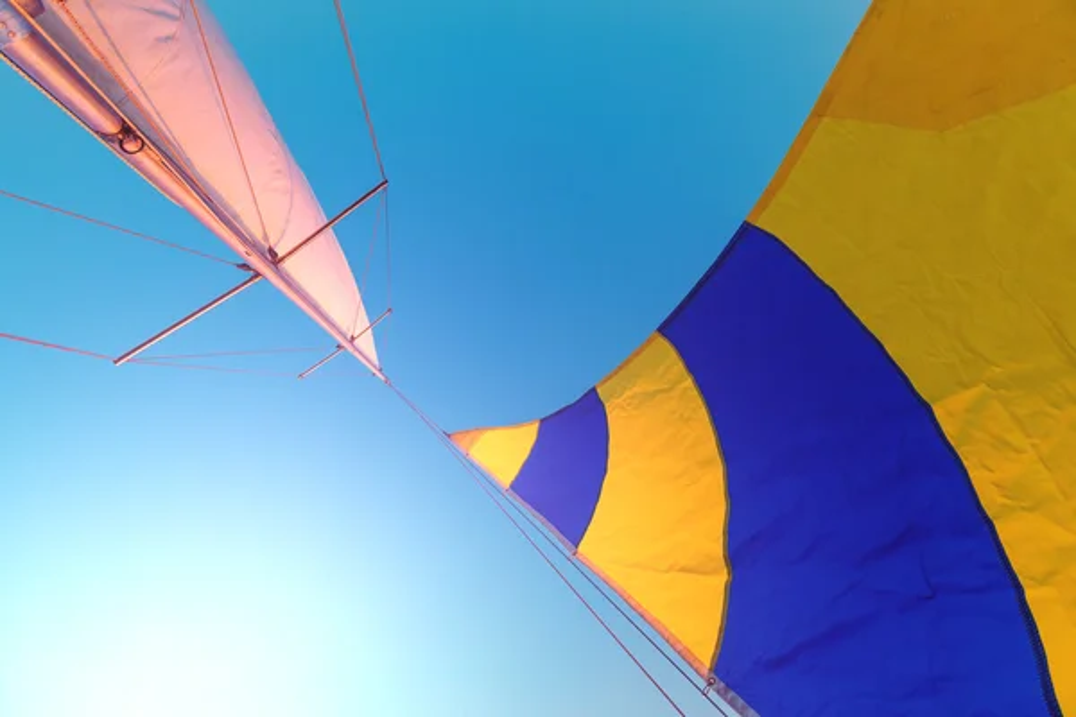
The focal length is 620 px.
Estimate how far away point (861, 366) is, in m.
3.878
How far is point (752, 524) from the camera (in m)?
4.183
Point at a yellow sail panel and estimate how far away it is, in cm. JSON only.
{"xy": [666, 502], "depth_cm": 486.5}
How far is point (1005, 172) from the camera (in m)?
3.322
